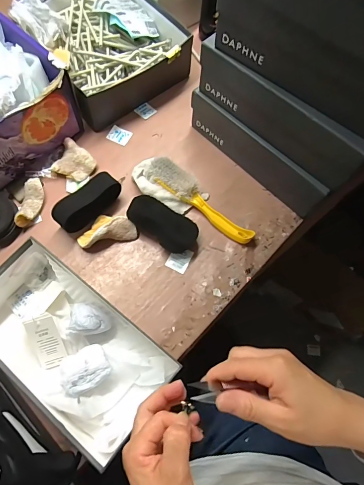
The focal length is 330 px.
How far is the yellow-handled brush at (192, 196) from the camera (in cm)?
59.4
